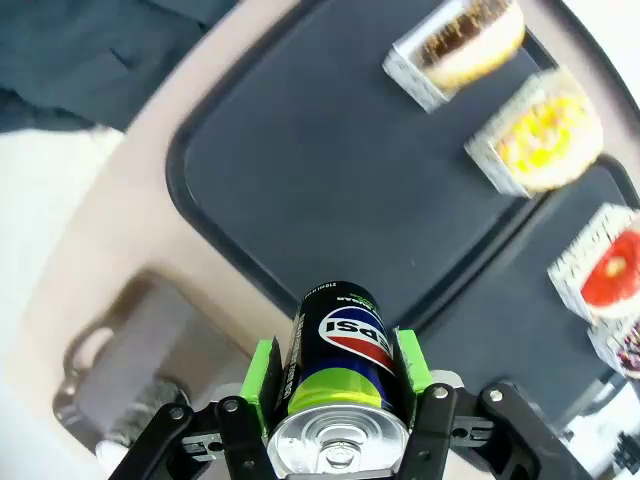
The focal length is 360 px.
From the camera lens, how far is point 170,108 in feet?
0.904

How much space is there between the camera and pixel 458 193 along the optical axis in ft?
0.969

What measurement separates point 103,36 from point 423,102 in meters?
0.306

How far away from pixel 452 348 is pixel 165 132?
1.093 ft

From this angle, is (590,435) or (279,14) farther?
(590,435)

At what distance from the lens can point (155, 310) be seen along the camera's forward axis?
12.49 inches

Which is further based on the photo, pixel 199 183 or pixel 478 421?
pixel 199 183

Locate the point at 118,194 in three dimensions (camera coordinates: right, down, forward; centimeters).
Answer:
(-19.2, -5.9, 29.2)

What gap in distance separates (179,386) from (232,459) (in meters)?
0.298

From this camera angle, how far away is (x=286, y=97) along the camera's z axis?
274 millimetres

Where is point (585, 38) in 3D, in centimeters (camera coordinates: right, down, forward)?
(27.1, -23.1, 25.7)

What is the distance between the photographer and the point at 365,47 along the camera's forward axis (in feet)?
0.867

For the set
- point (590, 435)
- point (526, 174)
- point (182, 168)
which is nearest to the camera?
point (526, 174)

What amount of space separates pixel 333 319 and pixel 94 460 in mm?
478

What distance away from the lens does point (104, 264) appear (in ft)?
1.010

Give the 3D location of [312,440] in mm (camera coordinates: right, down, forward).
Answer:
(-4, 56, 102)

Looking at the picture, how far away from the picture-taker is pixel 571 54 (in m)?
0.263

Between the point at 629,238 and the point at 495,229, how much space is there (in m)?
0.138

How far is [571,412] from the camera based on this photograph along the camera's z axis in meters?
0.361

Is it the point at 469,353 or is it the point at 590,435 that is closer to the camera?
the point at 469,353

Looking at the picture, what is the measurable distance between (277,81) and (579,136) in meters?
0.235

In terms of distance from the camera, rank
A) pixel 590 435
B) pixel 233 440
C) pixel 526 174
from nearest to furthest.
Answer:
pixel 233 440 → pixel 526 174 → pixel 590 435

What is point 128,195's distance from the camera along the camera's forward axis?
0.293 metres
